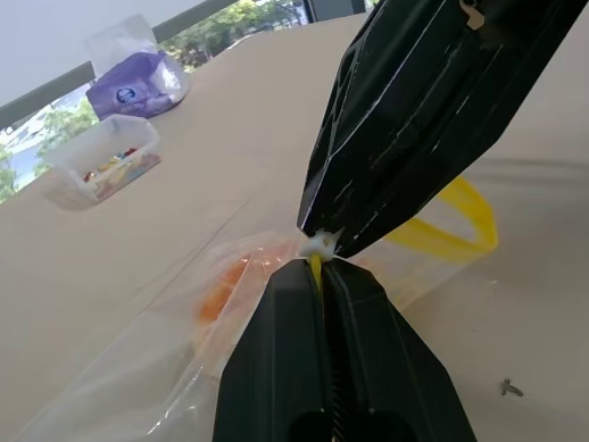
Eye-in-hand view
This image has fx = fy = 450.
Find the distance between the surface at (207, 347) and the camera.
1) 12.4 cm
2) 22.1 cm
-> 2
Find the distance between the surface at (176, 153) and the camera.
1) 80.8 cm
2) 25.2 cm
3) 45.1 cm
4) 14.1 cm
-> 3
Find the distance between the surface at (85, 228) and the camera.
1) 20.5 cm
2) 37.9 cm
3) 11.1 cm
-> 2
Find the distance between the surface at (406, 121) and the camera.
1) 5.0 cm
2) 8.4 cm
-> 2
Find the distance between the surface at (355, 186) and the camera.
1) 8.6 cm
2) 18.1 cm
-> 1
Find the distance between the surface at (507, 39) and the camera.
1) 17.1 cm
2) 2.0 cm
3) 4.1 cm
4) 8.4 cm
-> 4
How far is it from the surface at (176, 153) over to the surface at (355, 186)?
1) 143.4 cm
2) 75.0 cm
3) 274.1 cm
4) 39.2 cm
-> 4
